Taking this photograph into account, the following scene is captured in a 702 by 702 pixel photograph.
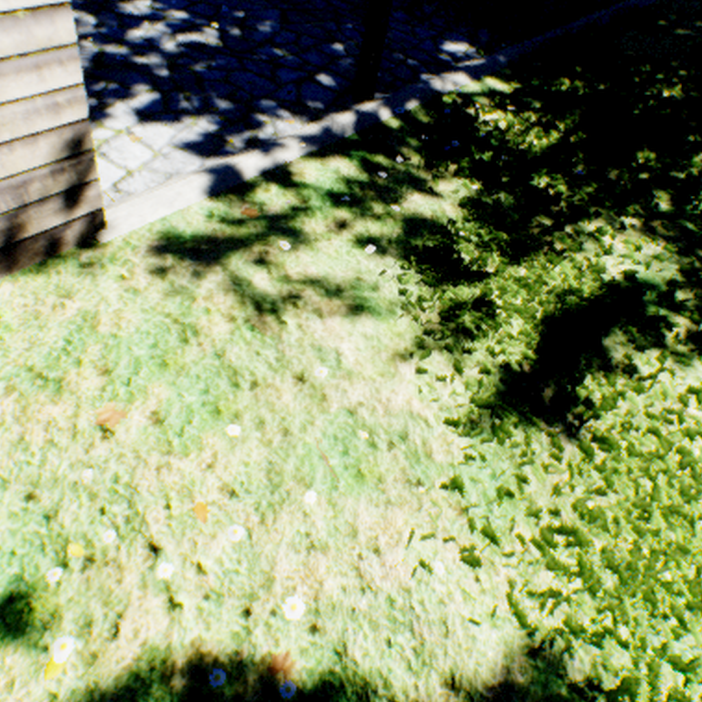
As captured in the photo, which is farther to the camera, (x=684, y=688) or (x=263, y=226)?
(x=263, y=226)

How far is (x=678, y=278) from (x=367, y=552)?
372 centimetres

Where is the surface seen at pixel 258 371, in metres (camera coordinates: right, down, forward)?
(-0.57, 0.10, 3.79)

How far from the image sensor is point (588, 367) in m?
4.19

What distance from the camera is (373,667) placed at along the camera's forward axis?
293cm

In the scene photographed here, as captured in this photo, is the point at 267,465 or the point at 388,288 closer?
the point at 267,465

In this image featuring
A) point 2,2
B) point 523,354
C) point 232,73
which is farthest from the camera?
point 232,73

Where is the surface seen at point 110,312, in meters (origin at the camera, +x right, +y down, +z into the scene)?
(-1.52, -0.28, 3.90)

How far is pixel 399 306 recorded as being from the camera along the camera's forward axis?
170 inches

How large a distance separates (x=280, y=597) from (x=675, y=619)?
2.06 m

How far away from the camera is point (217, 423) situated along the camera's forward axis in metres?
3.54

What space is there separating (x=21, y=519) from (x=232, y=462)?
1.00m

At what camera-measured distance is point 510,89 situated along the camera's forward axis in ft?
22.3

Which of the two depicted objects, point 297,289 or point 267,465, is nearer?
point 267,465

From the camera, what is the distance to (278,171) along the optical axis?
499 centimetres

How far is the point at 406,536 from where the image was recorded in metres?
3.31

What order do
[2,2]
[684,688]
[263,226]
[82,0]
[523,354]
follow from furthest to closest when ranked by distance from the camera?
1. [82,0]
2. [263,226]
3. [523,354]
4. [684,688]
5. [2,2]

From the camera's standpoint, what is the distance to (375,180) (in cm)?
521

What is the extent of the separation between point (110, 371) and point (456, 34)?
6.68 meters

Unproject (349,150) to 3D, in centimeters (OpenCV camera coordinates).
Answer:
(-2, -192, 544)

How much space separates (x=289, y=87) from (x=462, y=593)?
5.03 metres

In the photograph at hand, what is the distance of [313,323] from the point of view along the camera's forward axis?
409 centimetres

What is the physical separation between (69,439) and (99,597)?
2.75ft
